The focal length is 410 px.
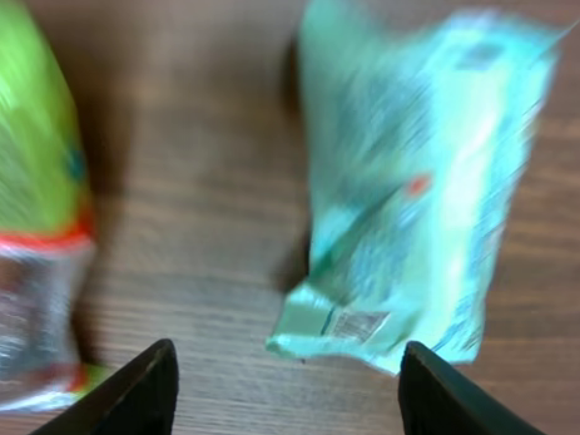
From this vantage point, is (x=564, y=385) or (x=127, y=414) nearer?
(x=127, y=414)

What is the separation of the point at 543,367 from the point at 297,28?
0.175 metres

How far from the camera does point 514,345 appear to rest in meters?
0.175

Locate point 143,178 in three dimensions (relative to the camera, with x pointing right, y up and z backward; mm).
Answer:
(-53, 14, -146)

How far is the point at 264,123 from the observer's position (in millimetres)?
143

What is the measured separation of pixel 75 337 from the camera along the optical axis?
164 millimetres

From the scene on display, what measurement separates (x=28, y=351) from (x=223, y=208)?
7.8 centimetres

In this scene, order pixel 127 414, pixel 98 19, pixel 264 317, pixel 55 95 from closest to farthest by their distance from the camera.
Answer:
pixel 127 414 → pixel 55 95 → pixel 98 19 → pixel 264 317

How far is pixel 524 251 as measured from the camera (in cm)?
16.2

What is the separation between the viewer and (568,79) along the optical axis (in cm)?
14.3

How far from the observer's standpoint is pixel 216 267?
0.519ft

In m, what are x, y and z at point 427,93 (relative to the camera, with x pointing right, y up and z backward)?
(0.036, 0.033, -0.107)

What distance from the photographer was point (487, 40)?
0.361 feet

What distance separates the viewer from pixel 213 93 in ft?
0.456

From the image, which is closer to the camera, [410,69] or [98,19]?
[410,69]

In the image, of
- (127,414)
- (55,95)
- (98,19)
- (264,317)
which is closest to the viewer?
(127,414)

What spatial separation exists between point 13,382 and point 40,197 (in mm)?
67

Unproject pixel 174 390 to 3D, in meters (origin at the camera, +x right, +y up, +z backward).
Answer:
(-0.027, -0.040, -0.094)

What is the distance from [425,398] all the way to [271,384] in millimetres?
109

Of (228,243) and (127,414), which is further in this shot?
(228,243)

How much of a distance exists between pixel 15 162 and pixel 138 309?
0.262 ft

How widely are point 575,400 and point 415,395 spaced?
152 millimetres

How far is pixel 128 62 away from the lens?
135 mm
